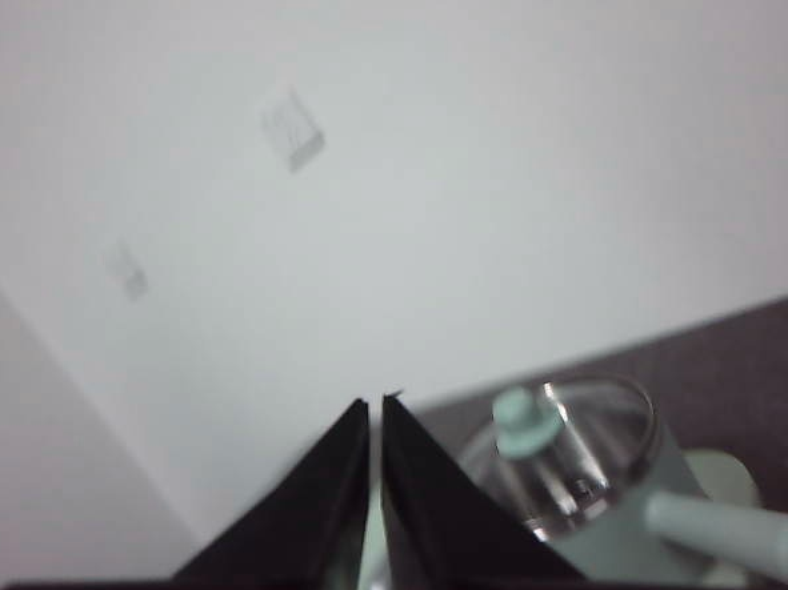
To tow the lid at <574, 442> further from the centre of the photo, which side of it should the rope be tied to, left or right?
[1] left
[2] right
2
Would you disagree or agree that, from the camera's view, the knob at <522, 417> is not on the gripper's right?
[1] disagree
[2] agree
1
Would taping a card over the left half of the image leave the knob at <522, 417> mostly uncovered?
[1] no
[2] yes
2
